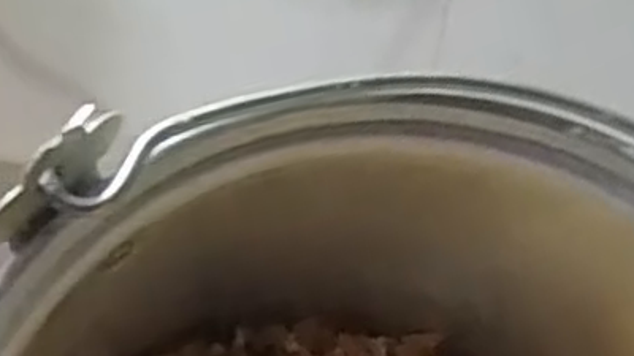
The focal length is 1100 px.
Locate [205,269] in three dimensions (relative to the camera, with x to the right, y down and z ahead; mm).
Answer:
(-41, 34, 402)

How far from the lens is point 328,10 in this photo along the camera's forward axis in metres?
0.79

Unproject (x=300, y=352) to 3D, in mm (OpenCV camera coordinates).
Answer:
(-6, 64, 402)

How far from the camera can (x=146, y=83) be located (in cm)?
83.0

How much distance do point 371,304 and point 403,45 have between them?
0.39 meters

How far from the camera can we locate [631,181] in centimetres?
33.1

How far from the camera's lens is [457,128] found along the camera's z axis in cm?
32.7

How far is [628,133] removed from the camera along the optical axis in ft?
1.08

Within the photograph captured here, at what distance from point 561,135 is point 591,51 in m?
0.50

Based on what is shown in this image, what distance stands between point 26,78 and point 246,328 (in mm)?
497

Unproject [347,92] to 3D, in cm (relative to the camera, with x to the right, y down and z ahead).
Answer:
(0.8, -2.3, 30.3)

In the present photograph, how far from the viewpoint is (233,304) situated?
1.338 feet

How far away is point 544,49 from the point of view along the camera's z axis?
0.81m

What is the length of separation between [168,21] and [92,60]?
0.236 feet

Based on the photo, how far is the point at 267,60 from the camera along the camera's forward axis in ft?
2.62

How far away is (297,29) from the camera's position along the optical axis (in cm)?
79.6
